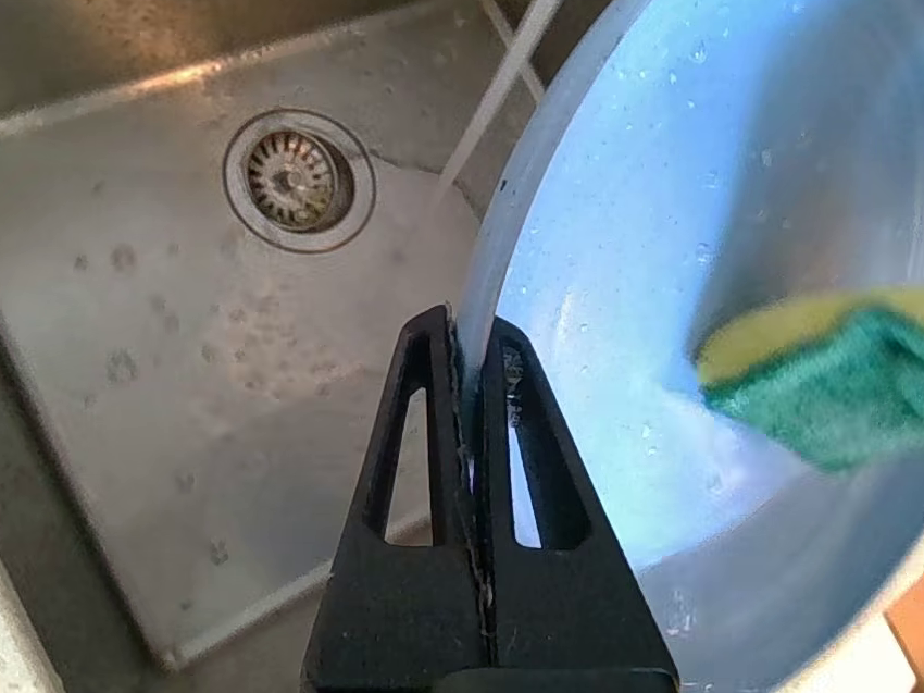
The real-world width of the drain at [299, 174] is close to 11 centimeters.
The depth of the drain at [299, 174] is 52 centimeters.
